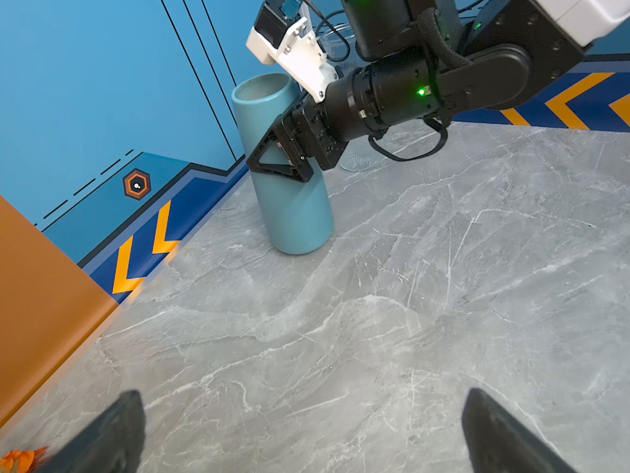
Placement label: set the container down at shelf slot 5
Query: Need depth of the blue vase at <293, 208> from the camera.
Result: Around 16.5 inches.
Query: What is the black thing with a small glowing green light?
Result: It is another robot arm with a gripper.
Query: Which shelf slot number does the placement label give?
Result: Slot 5
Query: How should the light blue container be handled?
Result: Grip it gently but firmly around the sides and keep it upright so it doesn't tip over.
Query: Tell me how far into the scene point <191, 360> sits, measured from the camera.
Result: Around 16.1 inches.
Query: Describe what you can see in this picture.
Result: A black and white robot arm is gripping a light blue cylindrical container on a grey marbled surface, with blue and orange panels marked with yellow chevrons behind it.
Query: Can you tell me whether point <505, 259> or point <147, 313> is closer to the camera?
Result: Point <505, 259>.
